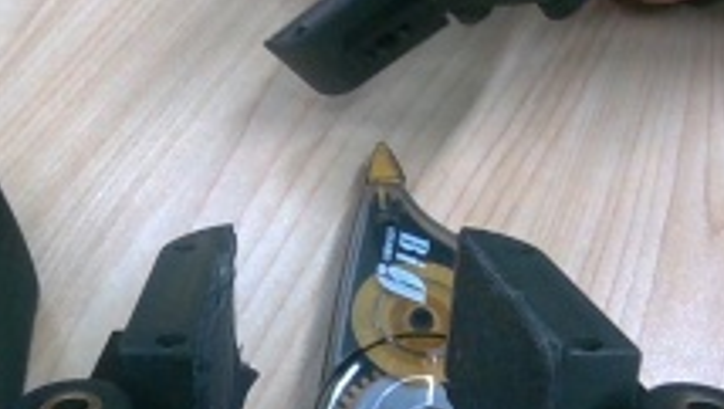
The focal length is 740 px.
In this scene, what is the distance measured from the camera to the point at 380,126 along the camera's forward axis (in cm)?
21.2

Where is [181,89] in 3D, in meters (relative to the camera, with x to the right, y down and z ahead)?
(-0.054, -0.034, 0.215)

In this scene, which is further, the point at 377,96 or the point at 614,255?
the point at 377,96

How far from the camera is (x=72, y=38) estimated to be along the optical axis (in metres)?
0.224

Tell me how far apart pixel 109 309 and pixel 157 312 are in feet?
0.319

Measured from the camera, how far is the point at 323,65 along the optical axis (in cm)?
19.0

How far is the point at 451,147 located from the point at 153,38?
3.83 inches

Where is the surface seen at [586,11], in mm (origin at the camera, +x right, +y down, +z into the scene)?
(70, -61, 248)

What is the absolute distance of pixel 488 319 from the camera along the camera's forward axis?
0.313ft

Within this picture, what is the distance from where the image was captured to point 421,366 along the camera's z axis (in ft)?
0.507

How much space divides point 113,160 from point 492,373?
13.8cm

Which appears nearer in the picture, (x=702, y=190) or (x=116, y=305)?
(x=116, y=305)

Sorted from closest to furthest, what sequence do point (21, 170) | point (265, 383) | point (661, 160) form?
point (265, 383) → point (21, 170) → point (661, 160)

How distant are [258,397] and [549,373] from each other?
0.321ft

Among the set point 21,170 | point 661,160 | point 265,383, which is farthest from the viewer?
point 661,160

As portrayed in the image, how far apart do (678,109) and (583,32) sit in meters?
0.038

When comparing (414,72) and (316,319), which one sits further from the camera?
(414,72)

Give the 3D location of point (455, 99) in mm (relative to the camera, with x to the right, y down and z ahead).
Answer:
(26, -30, 221)

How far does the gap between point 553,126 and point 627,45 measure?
0.144 ft

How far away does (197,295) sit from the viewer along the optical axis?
86 mm

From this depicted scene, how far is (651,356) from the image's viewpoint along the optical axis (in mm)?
178

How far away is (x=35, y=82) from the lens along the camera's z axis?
21.2cm

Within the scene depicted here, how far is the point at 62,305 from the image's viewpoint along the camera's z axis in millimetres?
170
